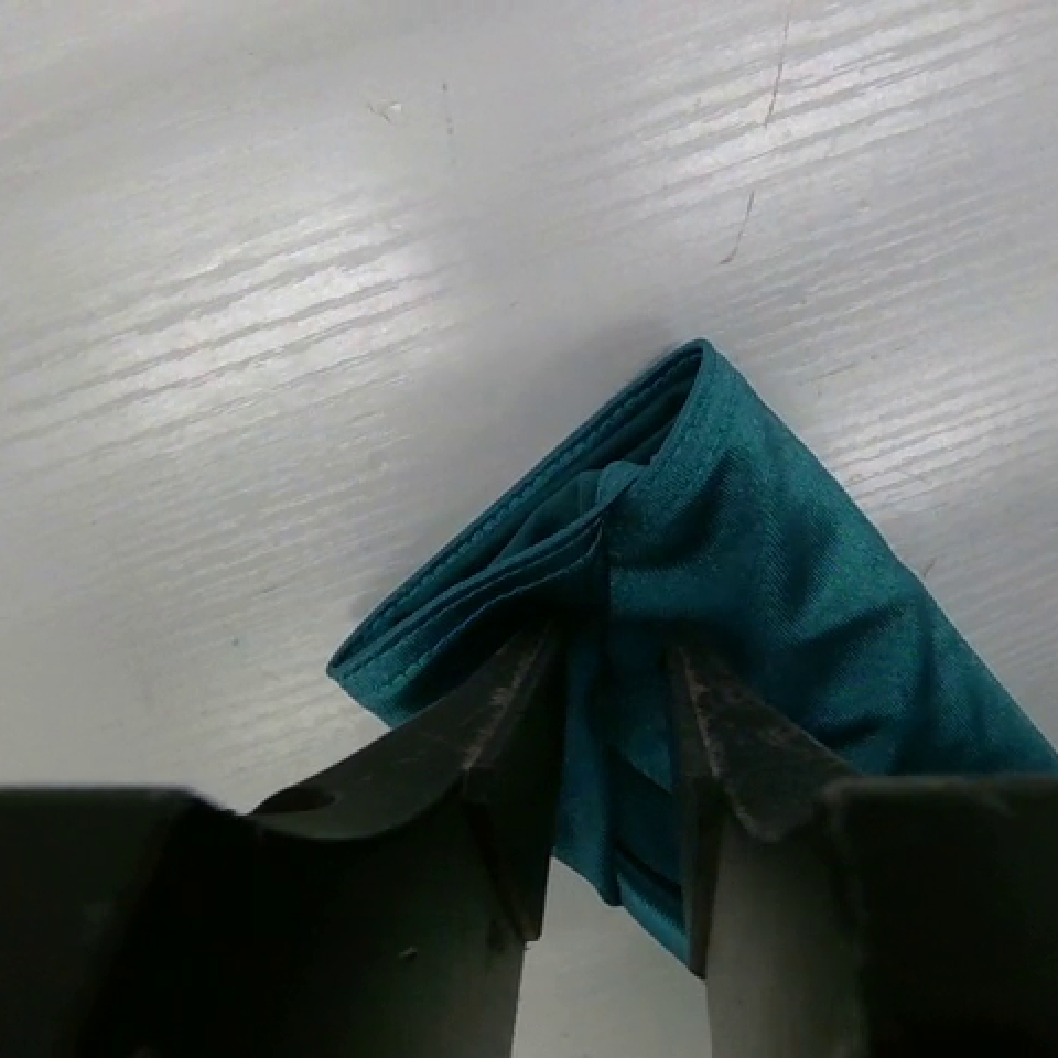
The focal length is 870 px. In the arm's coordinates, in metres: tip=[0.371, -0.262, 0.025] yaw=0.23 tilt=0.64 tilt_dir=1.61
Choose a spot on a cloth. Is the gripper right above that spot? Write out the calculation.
Cloth: at (682, 516)
Where the gripper would land: (613, 635)
Offset right in the image ≈ 0.010 m
Offset up in the image ≈ 0.023 m
Image right, in the arm's axes = (cos(yaw), sin(yaw)) = (cos(0.23), sin(0.23)) = (0.974, 0.228)
Image up, in the arm's axes = (-sin(yaw), cos(yaw)) = (-0.228, 0.974)
Move = offset right * image right + offset up * image up = 0.010 * (0.974, 0.228) + 0.023 * (-0.228, 0.974) = (0.004, 0.025) m
New position = tip + move = (0.371, -0.262) + (0.004, 0.025) = (0.375, -0.237) m
Length of the move = sqrt(0.004^2 + 0.025^2) = 0.025 m
Lined up (within 0.02 m)? 0.025 >= 0.02, so no
